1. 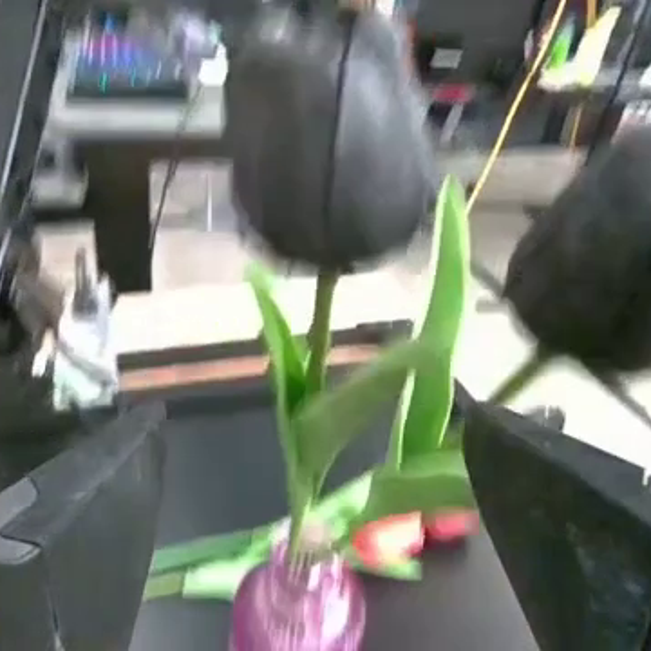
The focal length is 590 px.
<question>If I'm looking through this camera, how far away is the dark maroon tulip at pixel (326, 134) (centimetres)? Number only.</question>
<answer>14.1</answer>
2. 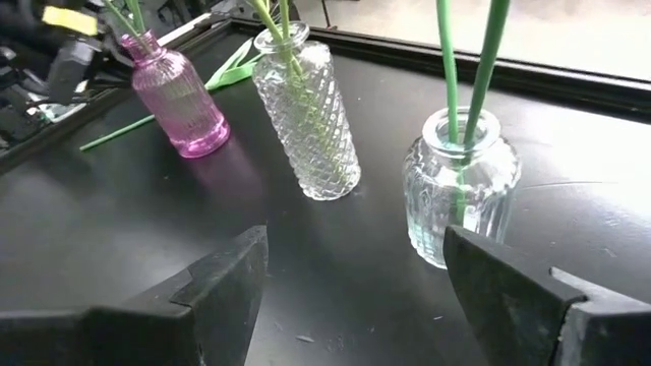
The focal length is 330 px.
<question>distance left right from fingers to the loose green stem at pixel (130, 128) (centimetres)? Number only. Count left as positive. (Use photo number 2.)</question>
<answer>+28.3</answer>
